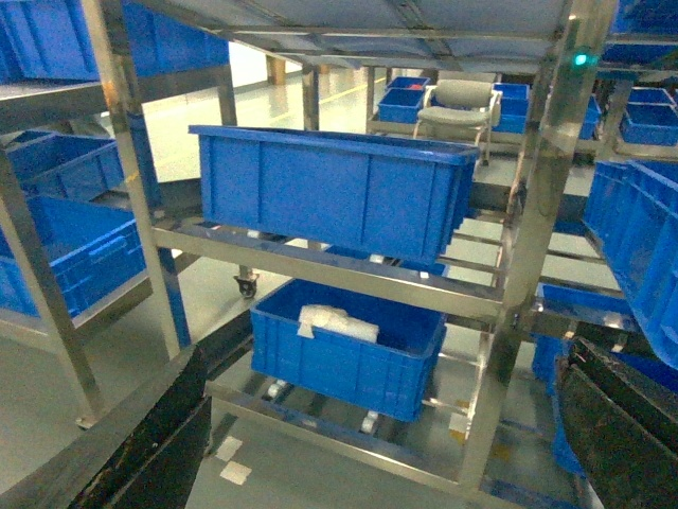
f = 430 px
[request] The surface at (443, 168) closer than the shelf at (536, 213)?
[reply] nope
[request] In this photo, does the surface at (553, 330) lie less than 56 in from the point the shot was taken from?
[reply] yep
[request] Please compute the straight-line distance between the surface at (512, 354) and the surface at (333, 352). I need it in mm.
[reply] 418 mm
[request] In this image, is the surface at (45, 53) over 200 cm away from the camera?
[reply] nope
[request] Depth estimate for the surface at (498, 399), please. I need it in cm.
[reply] 67.7 cm
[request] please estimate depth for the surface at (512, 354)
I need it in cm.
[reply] 62.8 cm
